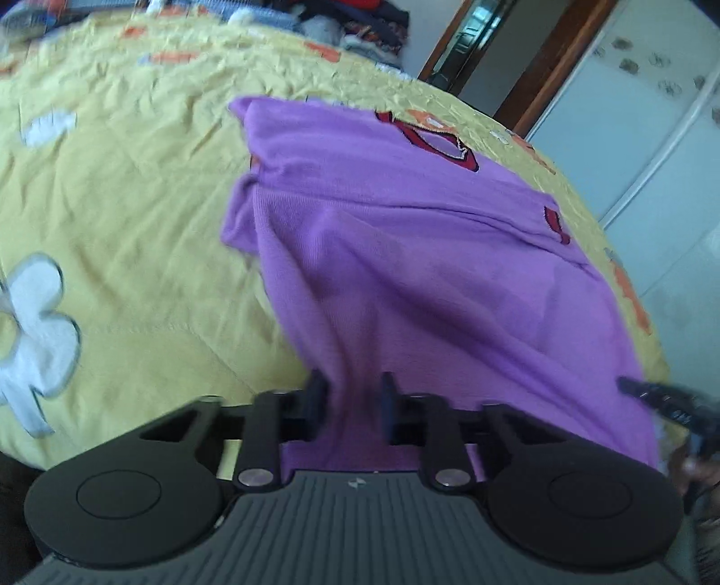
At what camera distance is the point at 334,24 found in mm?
1485

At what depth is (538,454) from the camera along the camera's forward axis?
0.202 ft

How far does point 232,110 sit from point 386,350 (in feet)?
0.902

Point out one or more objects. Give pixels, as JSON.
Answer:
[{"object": "purple sweater", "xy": [405, 251]}, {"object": "white wardrobe", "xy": [652, 134]}]

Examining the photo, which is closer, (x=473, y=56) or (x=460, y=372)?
(x=460, y=372)

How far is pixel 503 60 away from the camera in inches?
115.27

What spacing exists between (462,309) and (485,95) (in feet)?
14.207

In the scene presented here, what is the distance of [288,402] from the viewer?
0.316ft

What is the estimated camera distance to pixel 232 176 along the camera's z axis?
0.737ft

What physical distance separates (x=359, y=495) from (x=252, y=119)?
0.966 feet

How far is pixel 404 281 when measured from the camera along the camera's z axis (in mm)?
188

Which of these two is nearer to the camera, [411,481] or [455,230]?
[411,481]

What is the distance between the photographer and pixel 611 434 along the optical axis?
19.0 cm

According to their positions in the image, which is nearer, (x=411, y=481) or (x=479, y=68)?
(x=411, y=481)

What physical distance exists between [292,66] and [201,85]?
207 millimetres

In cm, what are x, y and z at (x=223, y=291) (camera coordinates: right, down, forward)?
(-6.9, -0.5, 16.8)

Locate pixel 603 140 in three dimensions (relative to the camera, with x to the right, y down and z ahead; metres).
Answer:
(0.941, -0.612, 0.902)

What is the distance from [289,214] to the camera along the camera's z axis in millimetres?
200
